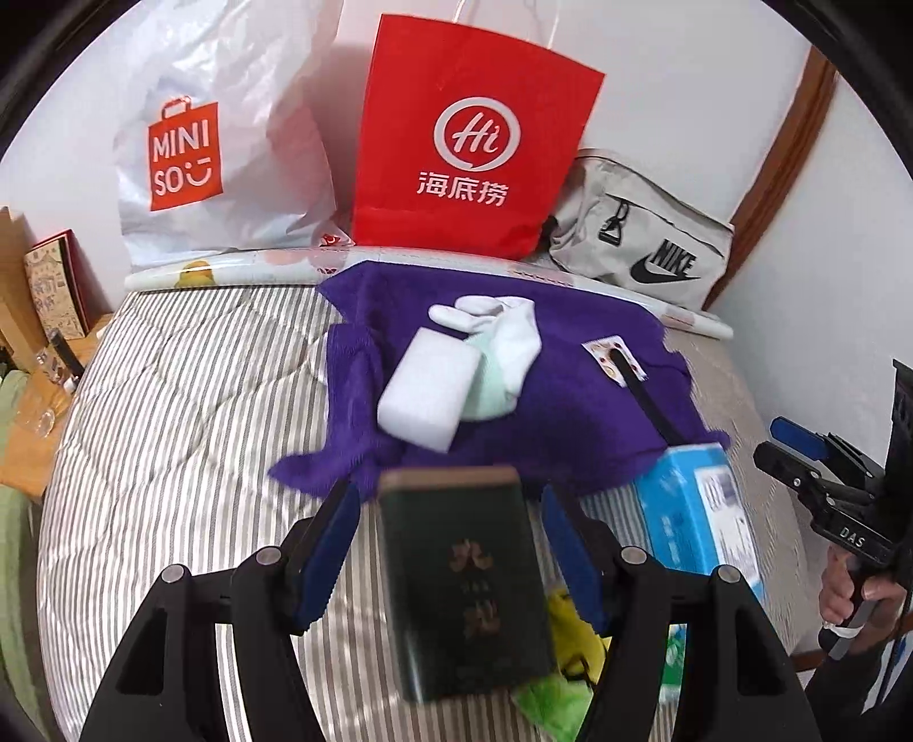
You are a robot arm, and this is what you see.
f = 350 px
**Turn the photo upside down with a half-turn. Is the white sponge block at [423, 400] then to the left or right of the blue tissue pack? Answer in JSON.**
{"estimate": "right"}

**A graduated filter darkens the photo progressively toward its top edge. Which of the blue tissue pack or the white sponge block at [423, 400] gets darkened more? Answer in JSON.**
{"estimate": "the white sponge block"}

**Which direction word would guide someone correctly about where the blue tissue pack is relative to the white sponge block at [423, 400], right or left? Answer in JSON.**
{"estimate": "right"}

